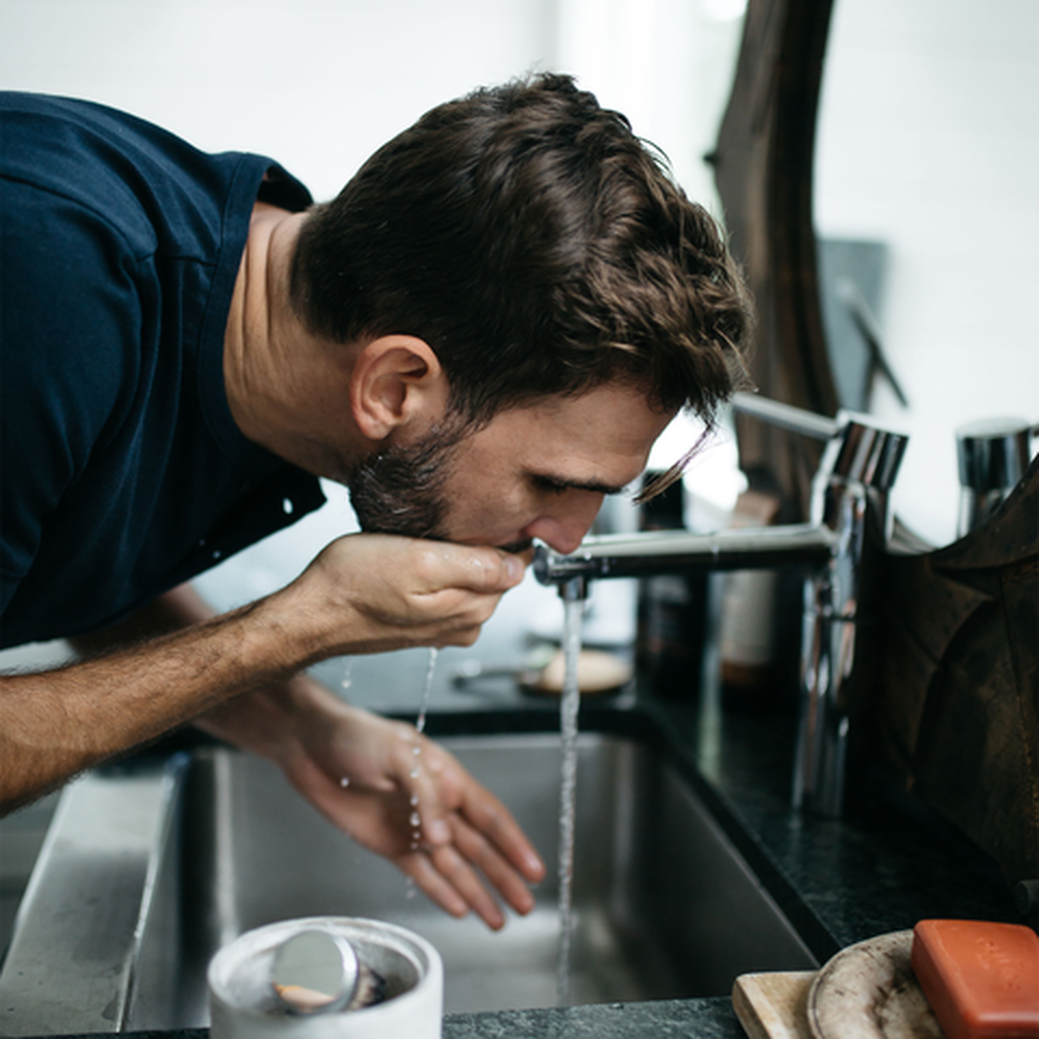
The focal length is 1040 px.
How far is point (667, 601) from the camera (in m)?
1.129
